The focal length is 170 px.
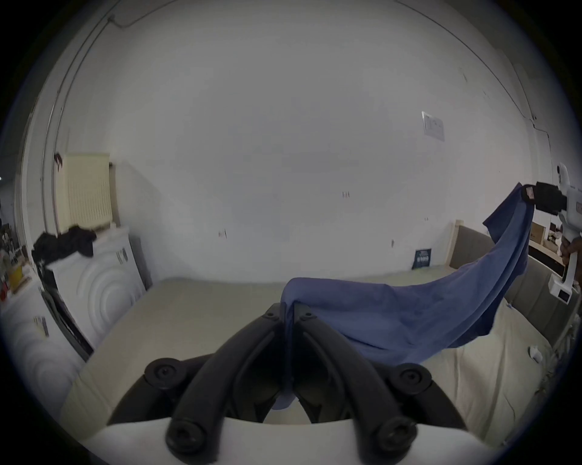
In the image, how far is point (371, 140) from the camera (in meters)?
0.75

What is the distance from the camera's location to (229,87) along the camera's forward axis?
62.8 cm

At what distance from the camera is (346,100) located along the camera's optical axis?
2.239 ft

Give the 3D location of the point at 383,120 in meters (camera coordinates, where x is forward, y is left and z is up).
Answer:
(0.718, -0.503, 0.616)

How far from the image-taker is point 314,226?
868 millimetres

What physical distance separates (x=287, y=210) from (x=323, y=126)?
0.46 m

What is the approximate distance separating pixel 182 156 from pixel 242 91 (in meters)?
0.45

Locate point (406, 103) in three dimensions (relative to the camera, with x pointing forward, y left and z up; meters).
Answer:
(0.679, -0.690, 0.778)

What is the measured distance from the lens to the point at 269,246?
2.907 feet

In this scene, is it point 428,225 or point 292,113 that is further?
point 428,225

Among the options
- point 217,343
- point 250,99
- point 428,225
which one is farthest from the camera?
point 428,225

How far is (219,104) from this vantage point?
656 mm

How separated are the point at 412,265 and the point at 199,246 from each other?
1.36 metres

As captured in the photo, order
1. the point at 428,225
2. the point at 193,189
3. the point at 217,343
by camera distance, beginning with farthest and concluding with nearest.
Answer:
the point at 428,225 > the point at 193,189 > the point at 217,343

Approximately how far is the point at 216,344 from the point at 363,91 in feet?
4.37

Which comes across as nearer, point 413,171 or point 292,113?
point 292,113

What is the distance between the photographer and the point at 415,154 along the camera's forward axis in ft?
2.55

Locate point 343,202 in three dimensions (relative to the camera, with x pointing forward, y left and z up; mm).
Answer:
(840, -264, 159)

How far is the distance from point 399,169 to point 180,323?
1306mm

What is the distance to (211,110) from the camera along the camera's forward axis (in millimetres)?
661

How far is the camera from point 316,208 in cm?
84.2

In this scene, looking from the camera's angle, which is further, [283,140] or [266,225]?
[266,225]

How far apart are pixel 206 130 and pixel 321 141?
578 millimetres
